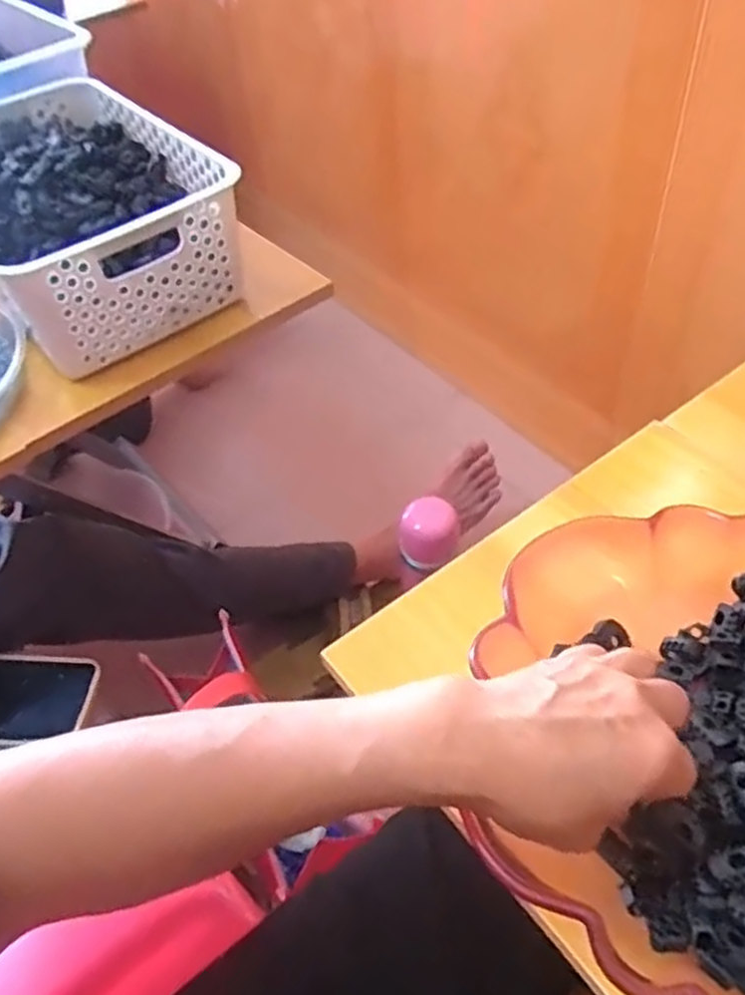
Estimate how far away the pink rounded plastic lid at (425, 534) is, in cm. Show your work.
Endpoints: (429, 496), (429, 572)
Actual size ≈ 8.0 cm
Apparent size = 572 - 496 = 76 px
Focal length ≈ 760 px
Depth = focal length * actual size / apparent size = 760 * 8.0 / 76 = 80.0 cm
